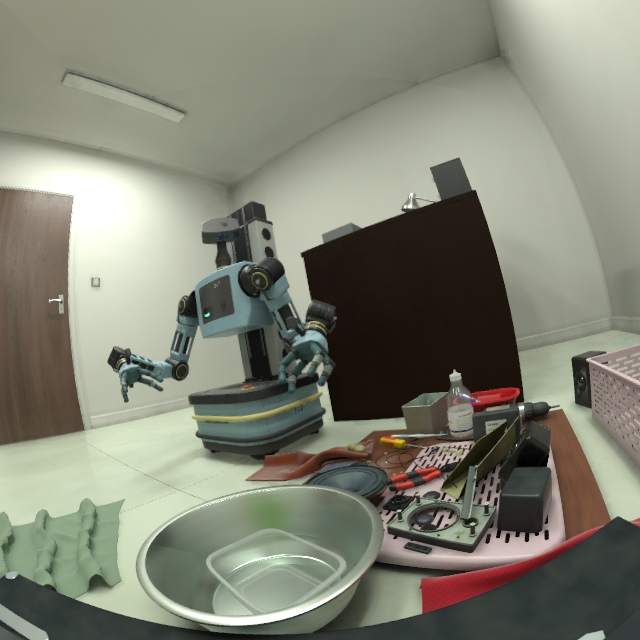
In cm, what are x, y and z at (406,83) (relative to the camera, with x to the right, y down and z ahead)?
(82.7, -226.2, 230.3)

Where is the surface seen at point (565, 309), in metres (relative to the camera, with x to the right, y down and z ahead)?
(1.824, -0.078, 1.816)

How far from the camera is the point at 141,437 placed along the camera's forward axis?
1501mm

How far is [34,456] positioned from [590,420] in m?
2.316

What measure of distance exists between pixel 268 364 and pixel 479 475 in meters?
0.892

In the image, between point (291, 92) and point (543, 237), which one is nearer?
point (543, 237)

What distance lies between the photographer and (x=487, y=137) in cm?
204.4

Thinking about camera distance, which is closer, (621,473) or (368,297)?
(621,473)

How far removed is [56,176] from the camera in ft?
6.083

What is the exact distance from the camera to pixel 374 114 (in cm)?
260.1

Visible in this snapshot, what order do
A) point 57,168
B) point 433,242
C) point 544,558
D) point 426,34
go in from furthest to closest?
point 57,168 > point 426,34 > point 433,242 > point 544,558

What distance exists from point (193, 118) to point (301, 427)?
9.250 ft

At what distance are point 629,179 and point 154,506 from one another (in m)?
2.278

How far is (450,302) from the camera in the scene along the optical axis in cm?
104.7

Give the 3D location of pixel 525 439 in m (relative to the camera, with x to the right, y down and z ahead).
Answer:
(0.312, 0.181, 0.378)

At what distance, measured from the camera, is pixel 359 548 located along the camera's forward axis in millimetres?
340

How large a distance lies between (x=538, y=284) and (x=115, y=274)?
3467 mm

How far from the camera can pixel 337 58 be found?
1.943m

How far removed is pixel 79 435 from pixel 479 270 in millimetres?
2549

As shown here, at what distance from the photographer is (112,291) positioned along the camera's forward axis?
227.7 centimetres

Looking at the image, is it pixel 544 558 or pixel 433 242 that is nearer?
pixel 544 558

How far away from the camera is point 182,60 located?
162.0 cm

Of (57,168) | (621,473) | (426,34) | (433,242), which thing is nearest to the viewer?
(621,473)
